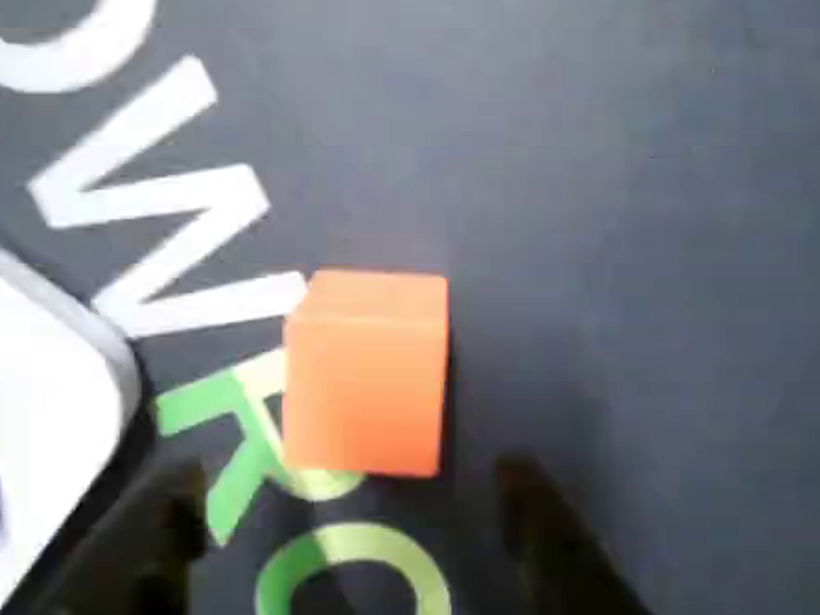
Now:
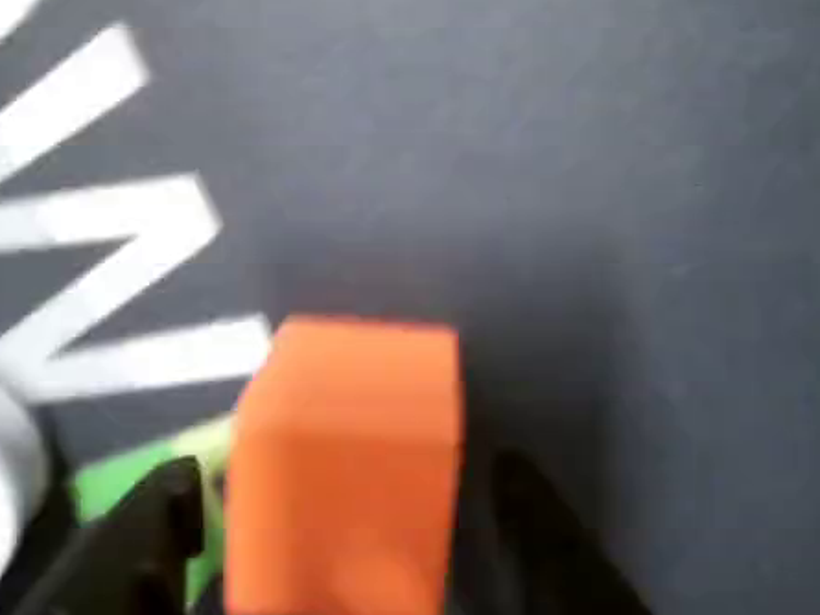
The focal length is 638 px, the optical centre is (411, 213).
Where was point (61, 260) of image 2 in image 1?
[154, 227]
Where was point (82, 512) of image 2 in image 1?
[162, 427]
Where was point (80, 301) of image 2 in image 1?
[165, 259]
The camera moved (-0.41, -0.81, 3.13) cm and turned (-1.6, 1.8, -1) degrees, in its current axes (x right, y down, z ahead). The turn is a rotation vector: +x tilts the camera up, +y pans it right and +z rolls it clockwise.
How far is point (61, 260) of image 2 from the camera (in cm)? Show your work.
Match in image 1: (154, 227)
Lens distortion: small
Corrected for the turn = (154, 227) rotated by (1.6, -1.8, 1) degrees = (130, 205)
Parallax in x = 130 - 61 = 69 px
Pixels from centre = 130 - 411 = -281 px
Depth = (focal length * move right - pixels from centre * move ahead) / parallax = (638 * (-0.41) - (-281) * 3.13) / 69 = (-261.58 - (-879.53)) / 69 = 617.95 / 69 = 9.0 cm
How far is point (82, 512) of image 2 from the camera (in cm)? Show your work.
Match in image 1: (162, 427)
Lens distortion: small
Corrected for the turn = (162, 427) rotated by (1.6, -1.8, 1) degrees = (137, 405)
Parallax in y = 405 - 512 = -107 px
Pixels from centre = 405 - 213 = 192 px
Depth = (focal length * move down - pixels from centre * move ahead) / parallax = (638 * (-0.81) - 192 * 3.13) / (-107) = (-516.78 - 600.96) / (-107) = -1117.74 / (-107) = 10.4 cm
